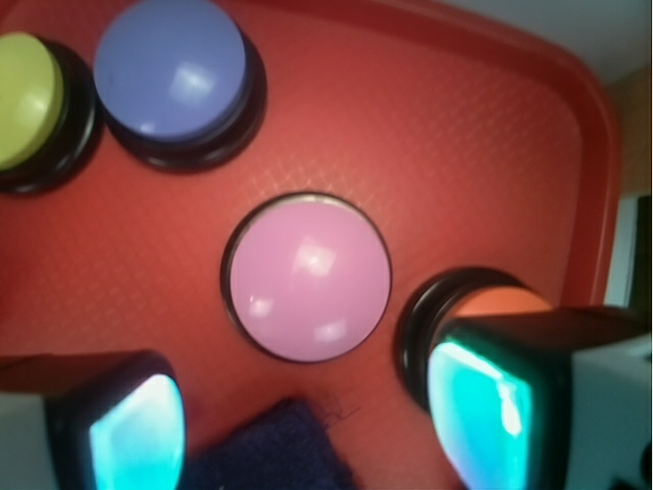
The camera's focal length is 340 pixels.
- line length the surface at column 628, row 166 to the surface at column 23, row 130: 12.4 inches
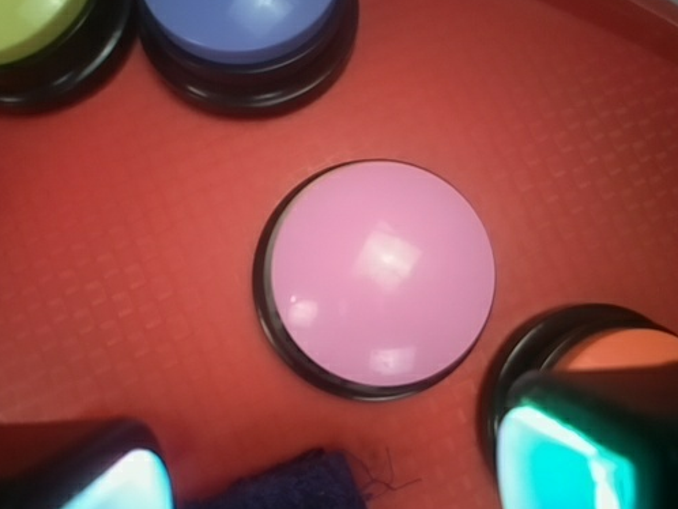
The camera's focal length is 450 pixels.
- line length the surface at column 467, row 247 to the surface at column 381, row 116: 2.7 inches
